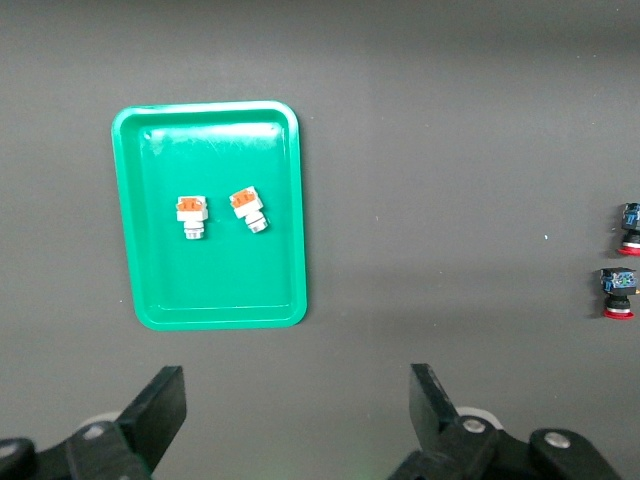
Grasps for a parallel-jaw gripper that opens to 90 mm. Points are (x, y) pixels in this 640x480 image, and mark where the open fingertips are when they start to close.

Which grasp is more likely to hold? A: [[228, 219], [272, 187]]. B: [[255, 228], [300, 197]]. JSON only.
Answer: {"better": "A", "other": "blocked"}

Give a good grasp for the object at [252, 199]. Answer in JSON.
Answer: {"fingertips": [[235, 218], [270, 200]]}

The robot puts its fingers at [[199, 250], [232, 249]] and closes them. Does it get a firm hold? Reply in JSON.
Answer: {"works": false, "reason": "misses"}

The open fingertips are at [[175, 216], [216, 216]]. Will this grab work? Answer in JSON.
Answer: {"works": true}

